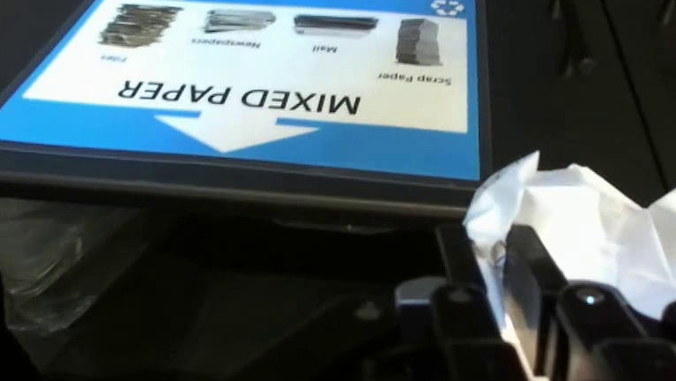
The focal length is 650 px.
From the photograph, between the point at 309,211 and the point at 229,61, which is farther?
the point at 229,61

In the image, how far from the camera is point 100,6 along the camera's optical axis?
466 millimetres

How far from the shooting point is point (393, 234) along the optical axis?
0.39 meters

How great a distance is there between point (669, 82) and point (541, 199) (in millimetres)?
289

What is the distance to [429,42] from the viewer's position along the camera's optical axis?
1.416ft

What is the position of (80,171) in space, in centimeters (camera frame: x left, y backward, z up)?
(13.5, -34.6, 1.0)

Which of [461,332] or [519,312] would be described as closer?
[461,332]

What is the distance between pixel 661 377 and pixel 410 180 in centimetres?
24.5

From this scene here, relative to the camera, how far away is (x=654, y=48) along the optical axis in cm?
42.5

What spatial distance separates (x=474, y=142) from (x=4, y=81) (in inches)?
11.15

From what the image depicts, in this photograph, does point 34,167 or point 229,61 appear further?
point 229,61

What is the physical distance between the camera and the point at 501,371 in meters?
0.10

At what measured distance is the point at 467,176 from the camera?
33.7cm

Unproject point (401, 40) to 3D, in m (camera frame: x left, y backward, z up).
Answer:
(-0.043, -0.434, 0.102)

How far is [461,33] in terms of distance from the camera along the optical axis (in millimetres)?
439

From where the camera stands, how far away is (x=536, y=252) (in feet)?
0.49

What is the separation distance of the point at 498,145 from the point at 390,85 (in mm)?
80

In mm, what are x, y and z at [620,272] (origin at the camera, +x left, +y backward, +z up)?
(-72, -161, -21)

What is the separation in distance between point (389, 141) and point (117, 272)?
0.28 metres

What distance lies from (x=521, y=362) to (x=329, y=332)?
34mm

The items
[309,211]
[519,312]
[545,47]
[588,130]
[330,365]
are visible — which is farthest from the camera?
[545,47]

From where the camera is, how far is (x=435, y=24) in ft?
1.47

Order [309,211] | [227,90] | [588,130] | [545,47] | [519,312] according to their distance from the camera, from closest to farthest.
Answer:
[519,312] → [309,211] → [588,130] → [227,90] → [545,47]
